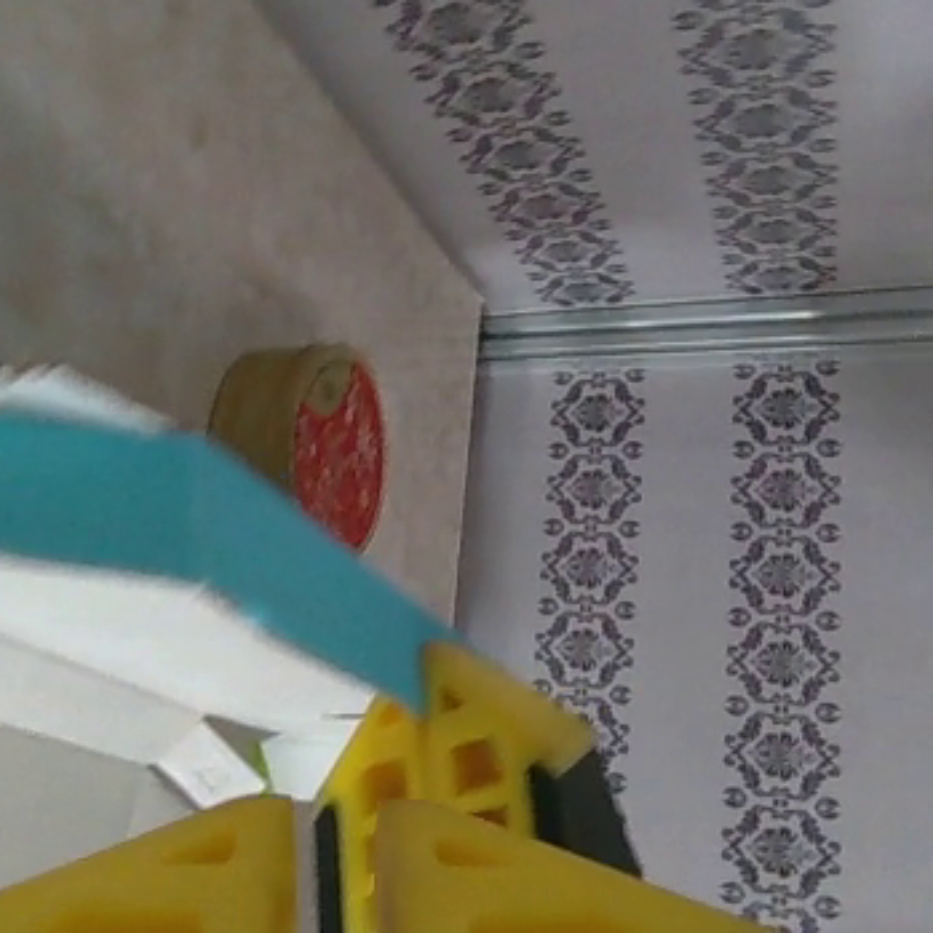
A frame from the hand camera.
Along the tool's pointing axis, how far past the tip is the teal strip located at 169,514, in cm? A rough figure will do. Roughly 6 cm.
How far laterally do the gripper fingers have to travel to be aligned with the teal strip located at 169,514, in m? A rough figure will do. 0.02 m left.
